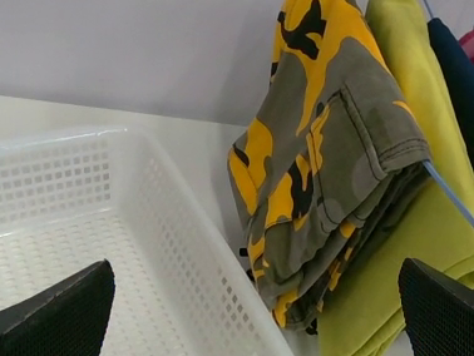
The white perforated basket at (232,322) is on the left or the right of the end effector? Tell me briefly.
For the white perforated basket at (232,322), it's left.
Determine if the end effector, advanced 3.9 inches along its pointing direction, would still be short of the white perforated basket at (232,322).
Yes.
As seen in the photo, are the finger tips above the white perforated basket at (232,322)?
Yes.
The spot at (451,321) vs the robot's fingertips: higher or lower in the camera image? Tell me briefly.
In the camera image, the spot at (451,321) appears lower than the robot's fingertips.
